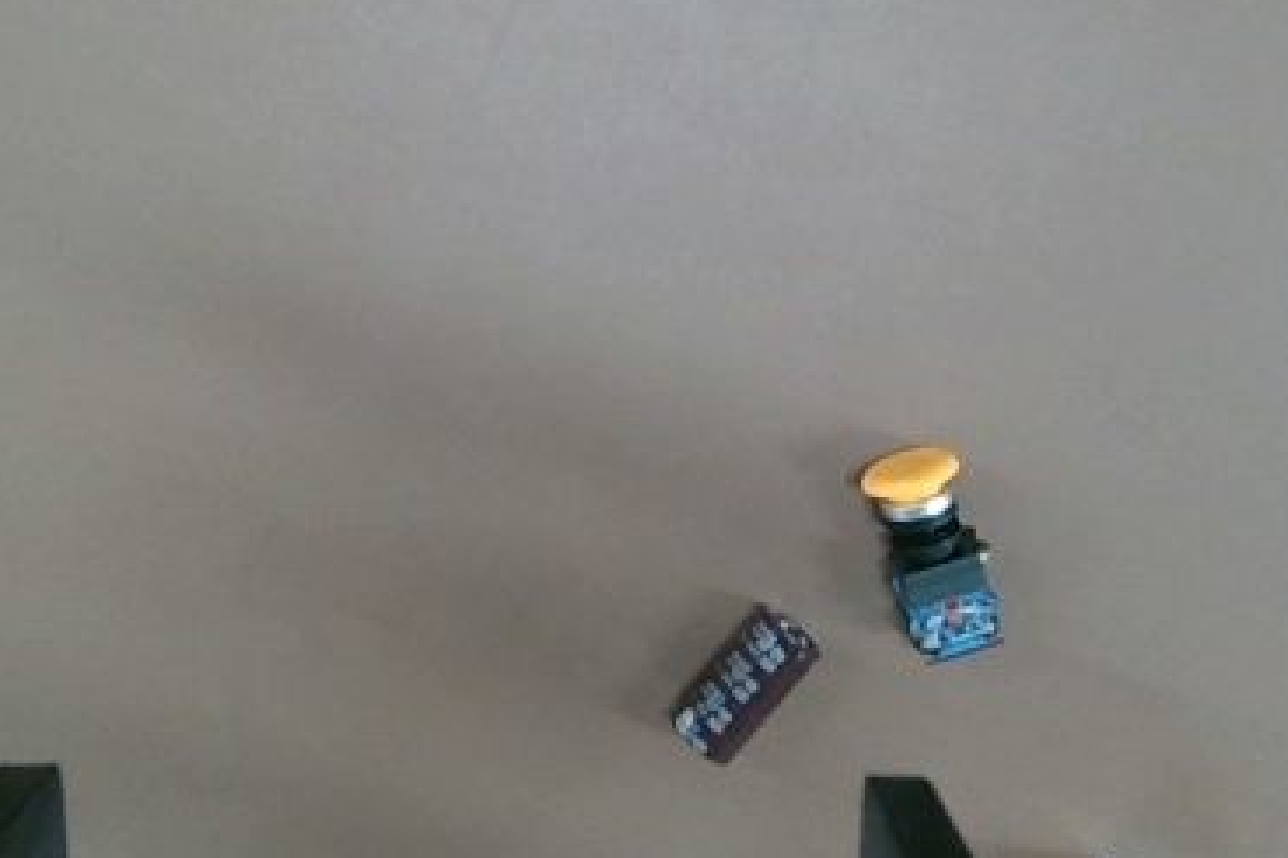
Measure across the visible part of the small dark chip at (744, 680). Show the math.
True size ≈ 6.5 cm
Edge pixels: (689, 746), (794, 623)
Size in the image = √((794 - 689)² + (746 - 623)²) = 162 px
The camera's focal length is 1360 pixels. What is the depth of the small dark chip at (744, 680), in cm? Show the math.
Depth = focal length · true size / size in the image = 1360 · 6.5 / 162 = 54.6 cm
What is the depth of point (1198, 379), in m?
0.548
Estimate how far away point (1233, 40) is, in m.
0.530
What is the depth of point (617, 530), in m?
0.561
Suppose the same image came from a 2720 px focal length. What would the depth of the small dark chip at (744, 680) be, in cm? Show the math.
Depth = focal length · true size / size in the image = 2720 · 6.5 / 162 = 109.1 cm
